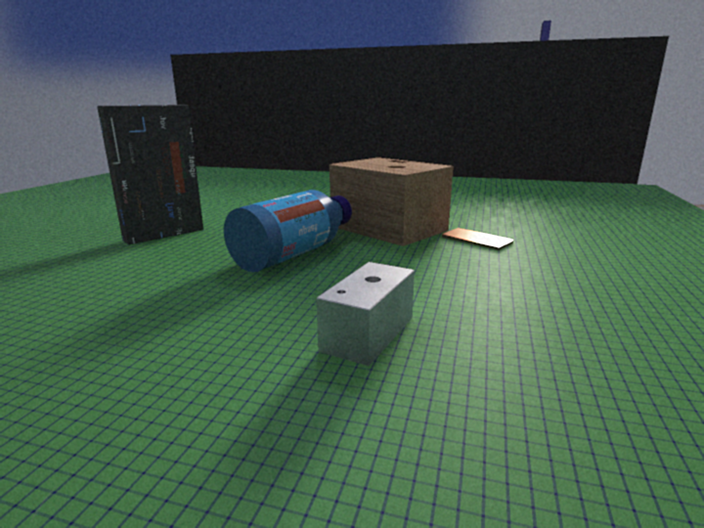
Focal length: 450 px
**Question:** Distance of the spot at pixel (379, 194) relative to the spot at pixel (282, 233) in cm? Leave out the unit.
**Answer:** 12.4

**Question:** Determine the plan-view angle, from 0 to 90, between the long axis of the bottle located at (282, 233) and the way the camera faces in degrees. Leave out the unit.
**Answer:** 35

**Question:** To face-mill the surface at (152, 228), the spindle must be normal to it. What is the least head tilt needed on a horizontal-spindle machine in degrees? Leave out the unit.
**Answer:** 0

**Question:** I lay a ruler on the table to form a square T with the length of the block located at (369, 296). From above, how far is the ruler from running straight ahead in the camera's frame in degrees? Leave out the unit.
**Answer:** 62

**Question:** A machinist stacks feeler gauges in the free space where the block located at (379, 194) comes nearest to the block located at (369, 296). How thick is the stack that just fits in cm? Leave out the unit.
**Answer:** 14.2

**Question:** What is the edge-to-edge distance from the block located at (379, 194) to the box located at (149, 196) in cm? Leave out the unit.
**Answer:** 14.0

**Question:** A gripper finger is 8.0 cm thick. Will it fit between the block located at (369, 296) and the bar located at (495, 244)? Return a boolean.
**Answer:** True

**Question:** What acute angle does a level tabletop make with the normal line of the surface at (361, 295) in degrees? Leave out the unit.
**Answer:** 90

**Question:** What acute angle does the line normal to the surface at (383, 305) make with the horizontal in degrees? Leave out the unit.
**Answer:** 1

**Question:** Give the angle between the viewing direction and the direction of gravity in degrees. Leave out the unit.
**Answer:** 70

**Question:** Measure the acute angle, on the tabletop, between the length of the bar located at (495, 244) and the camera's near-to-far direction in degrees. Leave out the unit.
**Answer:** 46

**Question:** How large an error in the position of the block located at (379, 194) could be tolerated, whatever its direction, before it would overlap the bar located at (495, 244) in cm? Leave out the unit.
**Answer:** 1.0

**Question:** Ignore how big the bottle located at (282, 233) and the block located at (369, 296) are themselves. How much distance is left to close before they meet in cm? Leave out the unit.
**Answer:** 9.3

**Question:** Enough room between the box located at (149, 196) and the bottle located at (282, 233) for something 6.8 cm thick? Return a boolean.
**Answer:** True

